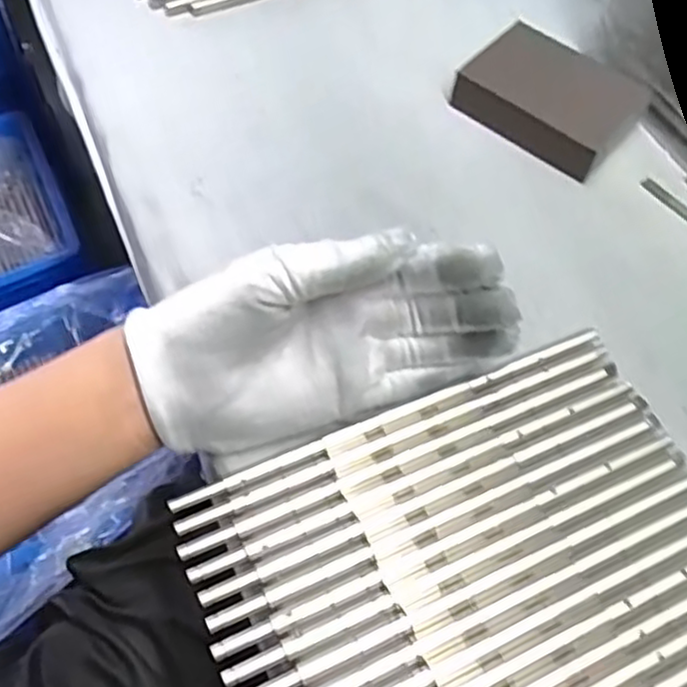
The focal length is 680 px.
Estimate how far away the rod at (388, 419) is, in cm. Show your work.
Endpoints: (175, 511), (599, 338)
True size ≈ 20.6 cm
Size in the image = √((599 − 175)² + (511 − 338)²) = 458 px
Depth = focal length × true size / size in the image = 680 × 20.6 / 458 = 30.6 cm
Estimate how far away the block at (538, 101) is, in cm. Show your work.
Endpoints: (473, 56), (621, 141)
True size ≈ 10.4 cm
Size in the image = √((621 − 473)² + (141 − 56)²) = 171 px
Depth = focal length × true size / size in the image = 680 × 10.4 / 171 = 41.4 cm
